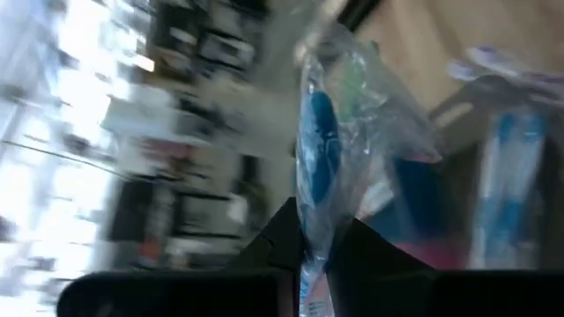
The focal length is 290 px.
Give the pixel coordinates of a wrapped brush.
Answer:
(319,150)

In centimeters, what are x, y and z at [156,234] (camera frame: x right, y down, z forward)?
(-141.1, 81.0, 312.8)

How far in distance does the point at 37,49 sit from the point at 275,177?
326.4cm

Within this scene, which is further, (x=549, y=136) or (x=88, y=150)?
(x=88, y=150)

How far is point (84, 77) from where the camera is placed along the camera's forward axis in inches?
142.21

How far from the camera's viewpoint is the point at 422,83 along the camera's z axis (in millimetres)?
390

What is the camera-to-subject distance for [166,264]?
305.6cm

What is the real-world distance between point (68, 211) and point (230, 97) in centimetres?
253.0

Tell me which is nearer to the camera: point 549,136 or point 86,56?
point 549,136

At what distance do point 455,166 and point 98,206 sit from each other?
13.367 ft

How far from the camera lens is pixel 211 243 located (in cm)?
337.1

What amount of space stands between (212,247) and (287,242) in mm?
3534

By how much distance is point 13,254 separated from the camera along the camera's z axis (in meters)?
3.119

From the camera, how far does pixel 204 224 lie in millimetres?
3423

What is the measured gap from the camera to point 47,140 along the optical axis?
337.2cm

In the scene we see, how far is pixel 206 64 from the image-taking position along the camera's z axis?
4.171 metres

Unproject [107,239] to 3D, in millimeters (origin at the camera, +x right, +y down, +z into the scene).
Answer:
(-1831, 805, 2918)

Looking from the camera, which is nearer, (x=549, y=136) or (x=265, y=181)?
(x=549, y=136)
